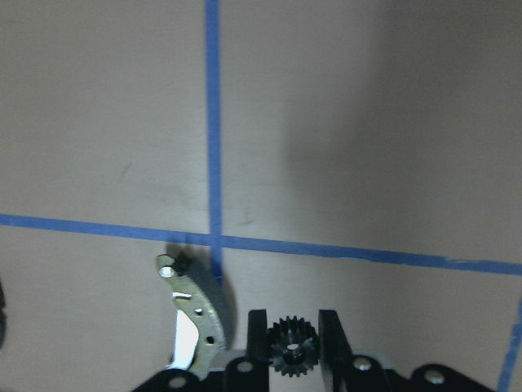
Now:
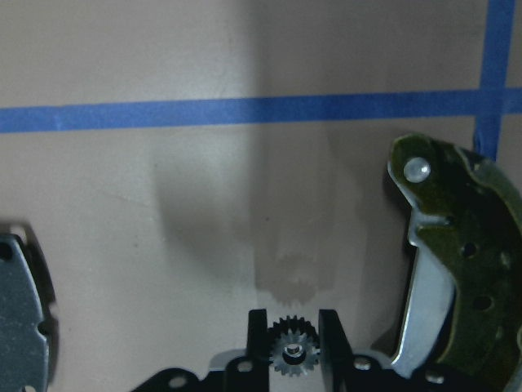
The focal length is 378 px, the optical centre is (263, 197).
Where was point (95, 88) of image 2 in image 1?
[32, 209]
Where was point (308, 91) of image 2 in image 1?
[130, 224]
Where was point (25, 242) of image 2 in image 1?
out of view
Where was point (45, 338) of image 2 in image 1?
out of view
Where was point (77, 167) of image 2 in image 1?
[21, 243]
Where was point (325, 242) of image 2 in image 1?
[141, 296]
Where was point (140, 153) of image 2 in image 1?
[51, 241]
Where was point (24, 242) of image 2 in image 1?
out of view
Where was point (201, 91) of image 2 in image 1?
[80, 217]
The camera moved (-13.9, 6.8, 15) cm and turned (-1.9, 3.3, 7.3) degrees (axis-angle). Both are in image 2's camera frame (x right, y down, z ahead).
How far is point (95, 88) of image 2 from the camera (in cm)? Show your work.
Same point in image 1: (32, 209)
Lens distortion: small
With the camera's turn undone = (32, 209) rotated by (1.9, -3.3, -7.3) degrees = (4, 228)
Parallax in y = 228 - 88 = 140 px
Pixels from centre = 228 - 197 = 31 px
Depth = (focal length × move down - pixels from centre × move ahead) / parallax = (378 × 6.8 - 31 × 15) / 140 = (2570.4 - 465) / 140 = 2105.4 / 140 = 15.0 cm
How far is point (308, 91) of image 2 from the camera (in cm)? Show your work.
Same point in image 1: (130, 224)
Lens distortion: small
With the camera's turn undone = (130, 224) rotated by (1.9, -3.3, -7.3) degrees = (109, 230)
Parallax in x = 109 - 308 = -199 px
Pixels from centre = 109 - 263 = -154 px
Depth = (focal length × move right - pixels from centre × move ahead) / parallax = (378 × (-13.9) - (-154) × 15) / (-199) = (-5254.2 - (-2310)) / (-199) = -2944.2 / (-199) = 14.8 cm
